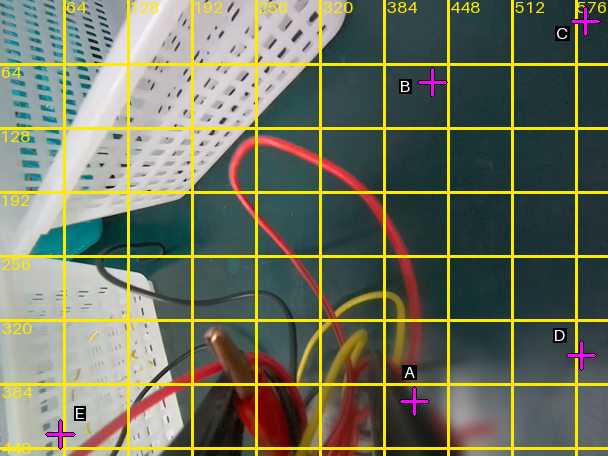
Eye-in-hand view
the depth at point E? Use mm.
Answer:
149 mm
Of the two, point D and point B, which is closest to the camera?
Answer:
Point D
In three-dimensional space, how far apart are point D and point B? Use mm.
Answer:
128 mm
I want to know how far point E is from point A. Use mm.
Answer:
197 mm
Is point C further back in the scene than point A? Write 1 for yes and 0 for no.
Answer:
1
